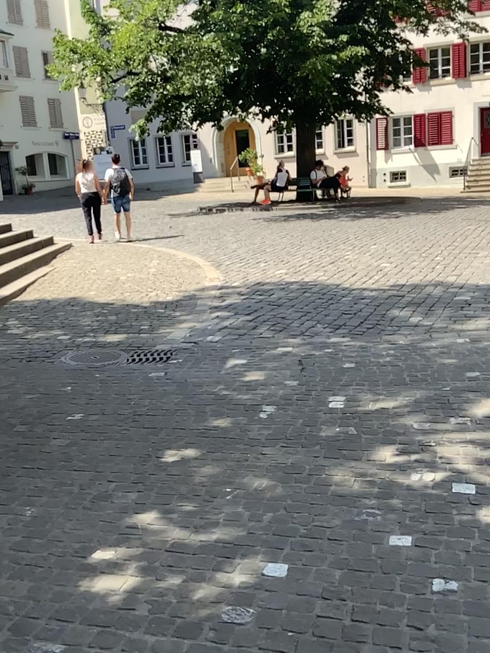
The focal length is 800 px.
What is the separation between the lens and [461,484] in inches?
137

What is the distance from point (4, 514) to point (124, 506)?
19.9 inches

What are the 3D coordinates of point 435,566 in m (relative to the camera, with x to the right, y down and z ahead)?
(0.67, 0.85, 2.76)

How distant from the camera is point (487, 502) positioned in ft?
10.8

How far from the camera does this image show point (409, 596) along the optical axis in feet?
8.44

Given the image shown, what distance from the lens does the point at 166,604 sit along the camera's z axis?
258 cm

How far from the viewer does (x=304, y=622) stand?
2.45 m

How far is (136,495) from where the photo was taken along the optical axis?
3.51 meters

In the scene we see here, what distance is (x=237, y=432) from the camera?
14.0 feet

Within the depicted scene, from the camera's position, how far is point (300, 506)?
332 centimetres

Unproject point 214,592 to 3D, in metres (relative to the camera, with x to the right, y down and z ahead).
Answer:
(-0.10, 0.90, 2.64)

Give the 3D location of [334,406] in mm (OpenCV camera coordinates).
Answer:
(524, 468, 4633)

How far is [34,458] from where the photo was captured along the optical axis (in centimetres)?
405
